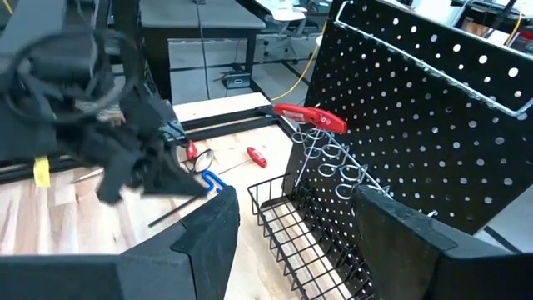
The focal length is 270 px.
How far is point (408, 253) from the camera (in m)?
0.068
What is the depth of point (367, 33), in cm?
32.9
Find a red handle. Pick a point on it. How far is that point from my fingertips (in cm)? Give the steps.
Where the fingertips would meet: pixel (297, 196), depth ≈ 10.9 cm
Red handle: pixel (256, 157), depth ≈ 69.5 cm
Forward = object depth − fingertip depth = 69.5 − 10.9 = 58.6 cm
Right of the fingertips ≈ -4.9 cm
Down from the fingertips ≈ -0.3 cm
Total distance = √(forward² + right² + down²) = √(58.6² + (-4.9)² + (-0.3)²) = 58.8 cm
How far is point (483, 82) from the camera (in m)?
0.235
